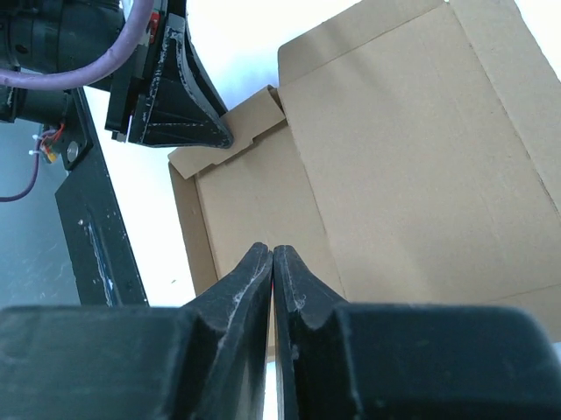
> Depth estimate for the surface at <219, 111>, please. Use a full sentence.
The distance from the camera to the surface at <219, 111> is 12.0 inches.
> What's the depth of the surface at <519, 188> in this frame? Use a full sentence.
From the lens, the surface at <519, 188> is about 8.2 inches away.
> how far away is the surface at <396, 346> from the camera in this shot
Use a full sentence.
The camera sees the surface at <396, 346> at a depth of 1.2 inches.
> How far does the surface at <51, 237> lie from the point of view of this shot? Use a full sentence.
The estimated depth of the surface at <51, 237> from the camera is 20.8 inches.
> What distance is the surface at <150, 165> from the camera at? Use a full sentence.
In camera coordinates, the surface at <150, 165> has a depth of 15.9 inches.
